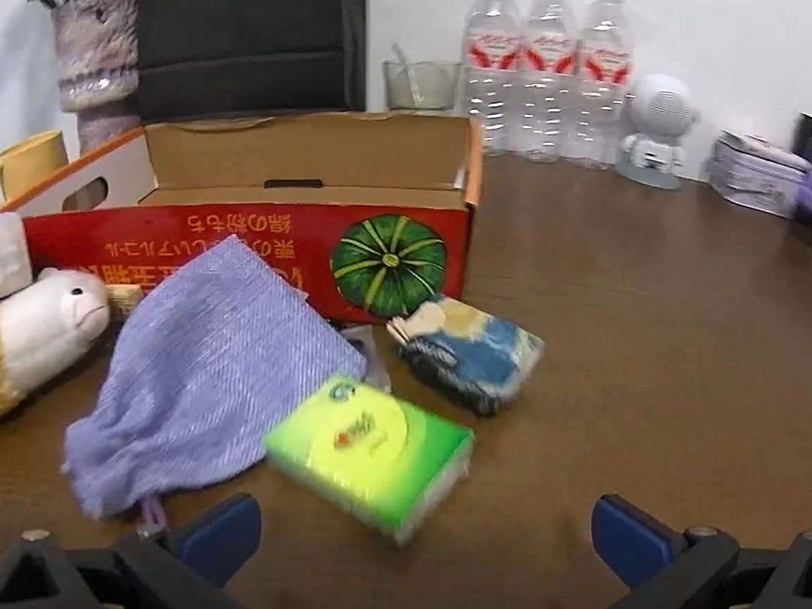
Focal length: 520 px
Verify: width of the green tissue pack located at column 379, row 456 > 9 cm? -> No
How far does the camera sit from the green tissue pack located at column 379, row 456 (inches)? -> 7.4 in
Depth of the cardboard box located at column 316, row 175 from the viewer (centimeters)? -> 45.1 cm
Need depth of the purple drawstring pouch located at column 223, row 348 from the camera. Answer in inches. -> 8.4 in
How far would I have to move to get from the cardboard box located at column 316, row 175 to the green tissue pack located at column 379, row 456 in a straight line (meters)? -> 0.350 m
